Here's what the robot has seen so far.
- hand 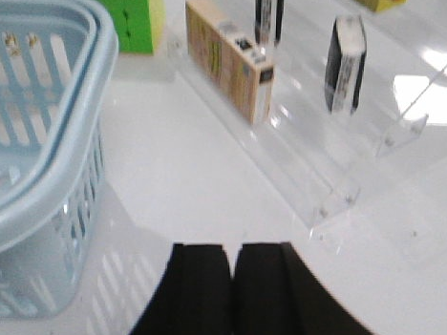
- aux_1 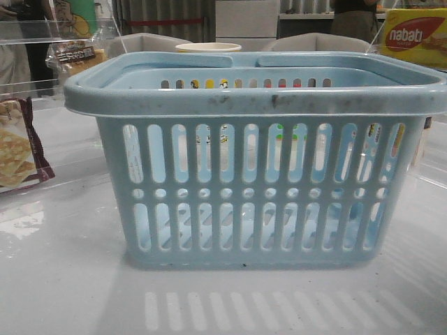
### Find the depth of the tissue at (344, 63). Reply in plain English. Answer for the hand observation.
Its depth is about 39.8 centimeters.

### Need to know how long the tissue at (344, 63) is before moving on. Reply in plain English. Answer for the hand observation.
It measures roughly 8.5 centimeters.

